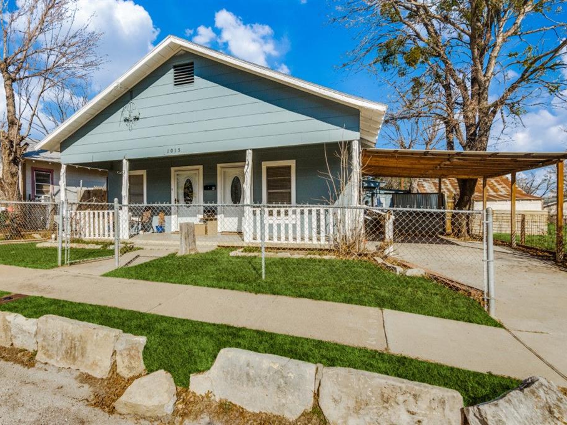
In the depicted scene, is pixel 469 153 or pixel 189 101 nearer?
pixel 469 153

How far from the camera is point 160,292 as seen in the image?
4.94 meters

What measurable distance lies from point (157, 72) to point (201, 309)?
8.67m

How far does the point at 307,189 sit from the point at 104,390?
7585mm

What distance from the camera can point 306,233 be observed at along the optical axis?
7891 millimetres

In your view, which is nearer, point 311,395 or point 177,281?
point 311,395

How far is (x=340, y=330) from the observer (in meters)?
3.59

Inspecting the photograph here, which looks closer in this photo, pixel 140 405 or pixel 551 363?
pixel 140 405

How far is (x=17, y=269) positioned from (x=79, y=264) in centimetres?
111

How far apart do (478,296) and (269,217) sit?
18.9 ft

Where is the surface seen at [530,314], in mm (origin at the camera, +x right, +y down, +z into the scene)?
(3476, 1434, 4375)

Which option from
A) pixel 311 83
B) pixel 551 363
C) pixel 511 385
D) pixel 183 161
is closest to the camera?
pixel 511 385

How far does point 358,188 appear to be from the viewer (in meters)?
8.08

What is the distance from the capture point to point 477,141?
40.3ft

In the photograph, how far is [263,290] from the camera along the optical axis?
4.99m

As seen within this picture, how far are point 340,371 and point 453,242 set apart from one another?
10712mm

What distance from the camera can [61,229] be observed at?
6659 mm

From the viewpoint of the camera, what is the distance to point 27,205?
13.9 meters

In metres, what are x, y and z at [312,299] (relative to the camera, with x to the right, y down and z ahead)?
(0.44, 1.33, 4.67)

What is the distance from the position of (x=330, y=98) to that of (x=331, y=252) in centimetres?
380

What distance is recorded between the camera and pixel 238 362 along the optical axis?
8.30 ft

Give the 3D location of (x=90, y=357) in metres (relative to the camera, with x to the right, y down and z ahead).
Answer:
(-1.92, 1.44, 3.00)

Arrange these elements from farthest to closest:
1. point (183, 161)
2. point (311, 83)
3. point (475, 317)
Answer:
point (183, 161), point (311, 83), point (475, 317)
